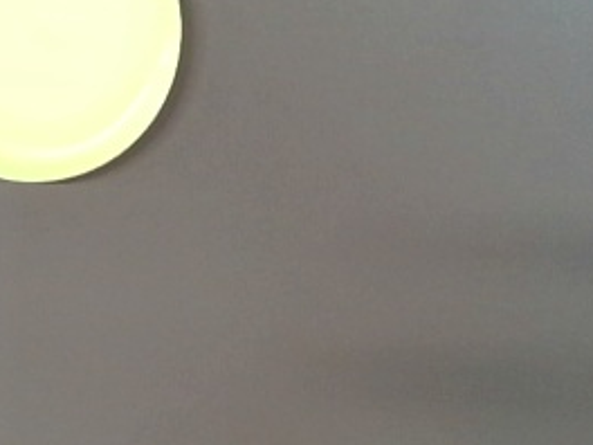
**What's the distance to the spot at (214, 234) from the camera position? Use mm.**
approx. 564 mm

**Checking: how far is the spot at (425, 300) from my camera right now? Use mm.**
approx. 587 mm

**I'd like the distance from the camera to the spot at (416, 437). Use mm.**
approx. 611 mm

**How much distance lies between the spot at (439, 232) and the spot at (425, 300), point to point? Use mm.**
approx. 46 mm

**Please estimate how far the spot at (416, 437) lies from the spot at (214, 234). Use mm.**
approx. 202 mm

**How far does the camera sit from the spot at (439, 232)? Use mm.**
approx. 578 mm

